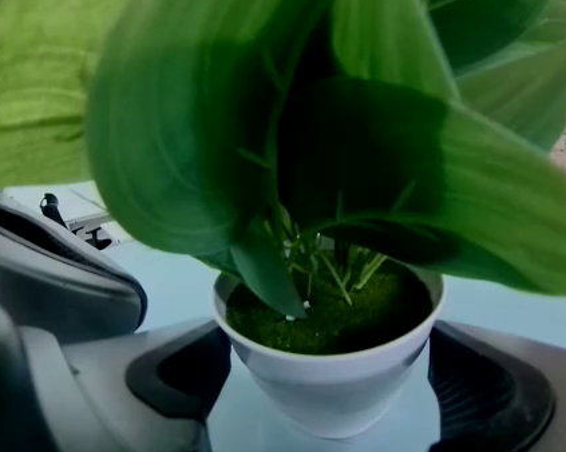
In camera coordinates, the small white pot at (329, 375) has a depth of 7 cm.
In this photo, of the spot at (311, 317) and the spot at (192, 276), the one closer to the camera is the spot at (311, 317).
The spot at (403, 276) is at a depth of 9 cm.
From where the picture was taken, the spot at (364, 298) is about 9 cm away.
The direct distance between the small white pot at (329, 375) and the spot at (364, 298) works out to 4 cm.
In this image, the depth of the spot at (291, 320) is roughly 10 cm.
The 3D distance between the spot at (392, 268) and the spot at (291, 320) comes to 6 cm.
